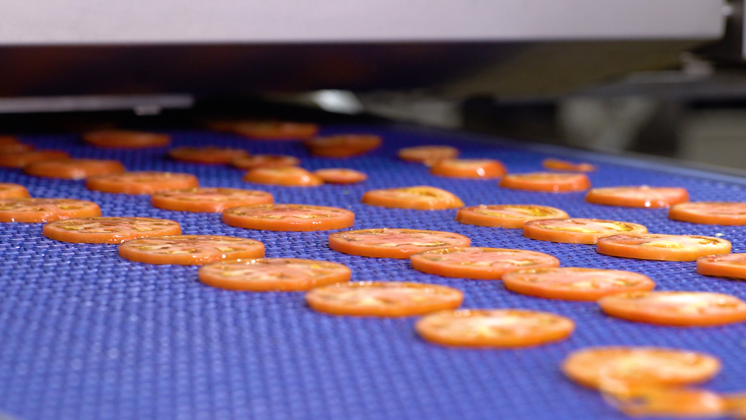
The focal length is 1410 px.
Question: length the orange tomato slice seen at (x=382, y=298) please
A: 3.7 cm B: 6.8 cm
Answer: B

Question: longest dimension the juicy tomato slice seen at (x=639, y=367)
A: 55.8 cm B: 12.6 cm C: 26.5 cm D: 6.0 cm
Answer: D

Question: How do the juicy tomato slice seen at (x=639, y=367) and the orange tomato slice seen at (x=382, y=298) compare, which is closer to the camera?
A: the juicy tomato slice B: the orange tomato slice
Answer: A

